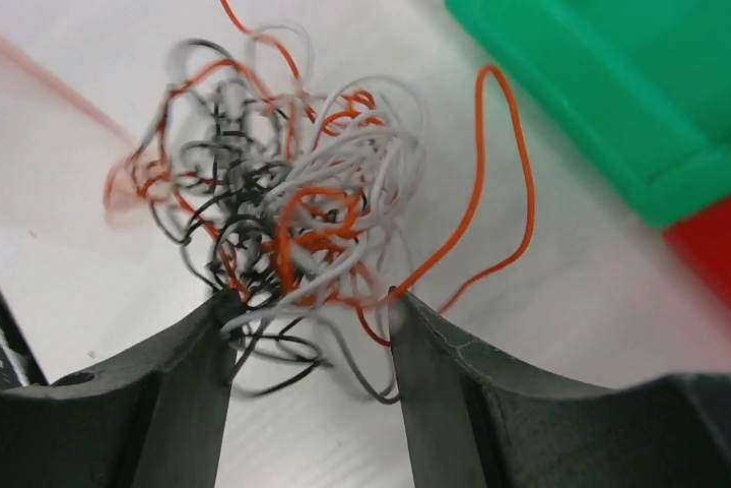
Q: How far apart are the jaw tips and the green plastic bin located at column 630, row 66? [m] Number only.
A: 0.131
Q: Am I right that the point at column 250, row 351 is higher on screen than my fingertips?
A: no
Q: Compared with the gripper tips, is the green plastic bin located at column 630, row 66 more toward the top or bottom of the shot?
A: top
